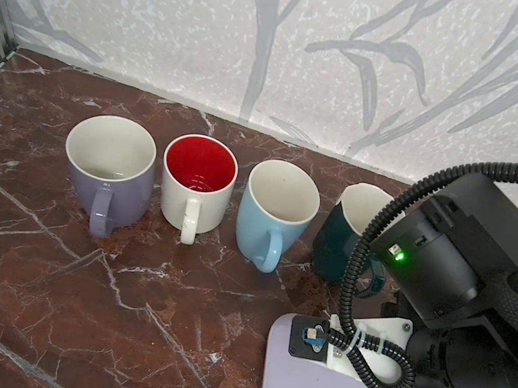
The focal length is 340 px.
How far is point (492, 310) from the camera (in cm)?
16.6
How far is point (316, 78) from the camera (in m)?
0.529
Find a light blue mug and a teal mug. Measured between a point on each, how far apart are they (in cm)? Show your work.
Light blue mug: pixel (281, 198), depth ≈ 41.3 cm
Teal mug: pixel (362, 200), depth ≈ 39.1 cm
Offset in the image plane ≈ 9.2 cm
Depth offset = 41.3 - 39.1 = 2.2 cm
Total distance = sqrt(offset in the image plane^2 + depth offset^2) = sqrt(9.2^2 + 2.2^2) = 9.5 cm
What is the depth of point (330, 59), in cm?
50.6
